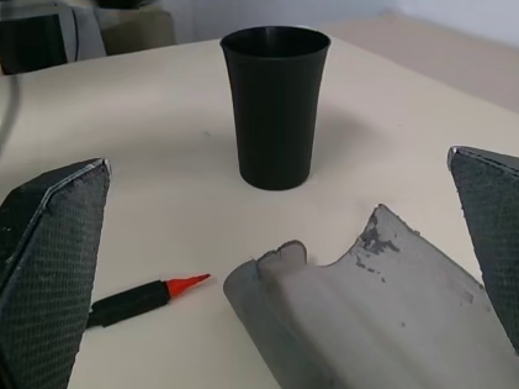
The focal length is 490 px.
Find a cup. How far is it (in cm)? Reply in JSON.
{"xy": [266, 104], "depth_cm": 34.1}
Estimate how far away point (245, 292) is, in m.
0.253
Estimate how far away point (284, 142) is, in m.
0.361
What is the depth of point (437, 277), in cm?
26.8
